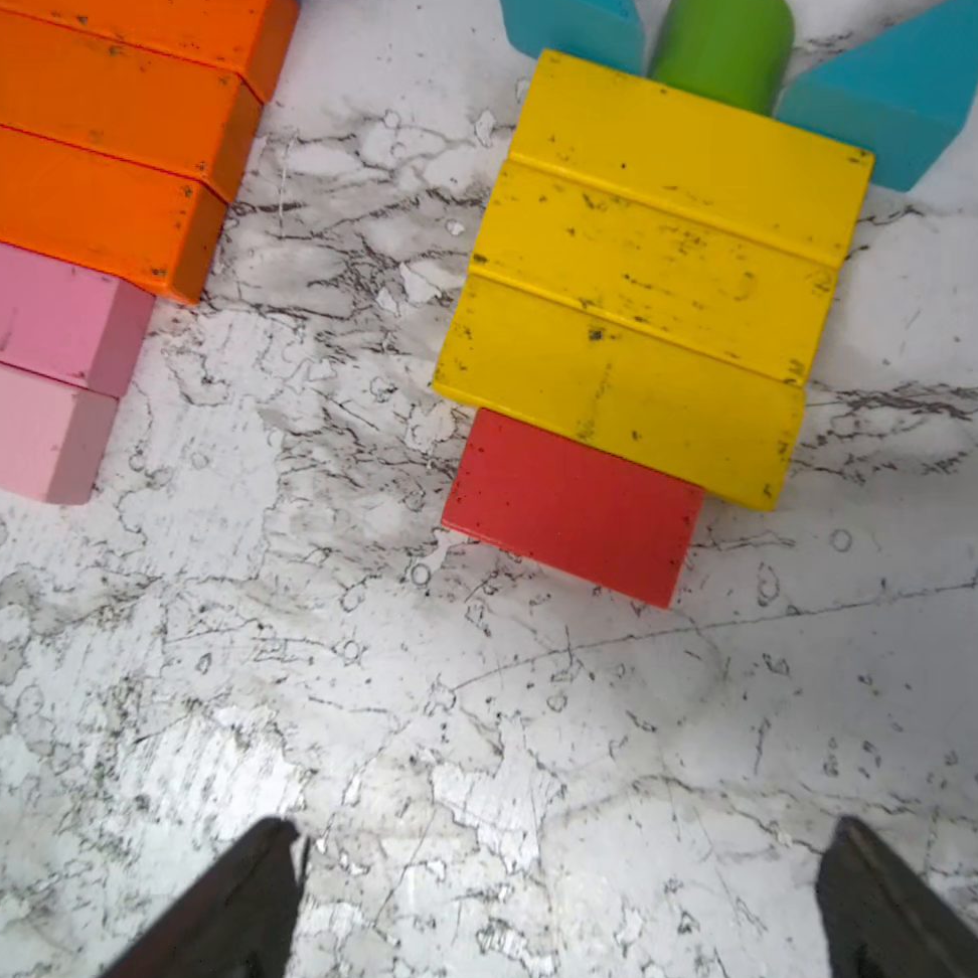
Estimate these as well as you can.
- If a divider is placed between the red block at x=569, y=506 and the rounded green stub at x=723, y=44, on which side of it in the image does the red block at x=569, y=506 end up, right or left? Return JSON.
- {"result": "left"}
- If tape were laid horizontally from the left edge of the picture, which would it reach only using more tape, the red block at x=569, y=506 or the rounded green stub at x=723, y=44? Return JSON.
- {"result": "the rounded green stub"}
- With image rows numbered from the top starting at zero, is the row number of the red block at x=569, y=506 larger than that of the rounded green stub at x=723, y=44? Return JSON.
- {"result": "yes"}
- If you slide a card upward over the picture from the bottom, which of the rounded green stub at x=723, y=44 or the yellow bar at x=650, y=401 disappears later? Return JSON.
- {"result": "the rounded green stub"}
